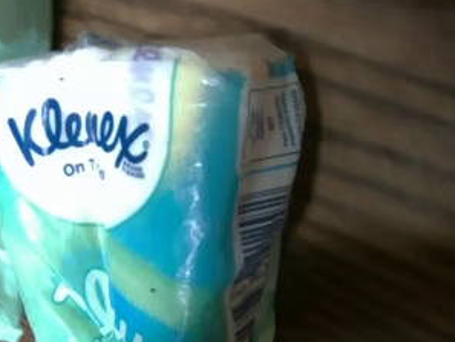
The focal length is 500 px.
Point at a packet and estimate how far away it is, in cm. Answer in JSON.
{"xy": [143, 134], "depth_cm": 7.0}
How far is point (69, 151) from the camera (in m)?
0.076
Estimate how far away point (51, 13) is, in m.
0.102
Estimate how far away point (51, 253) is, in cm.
8.3
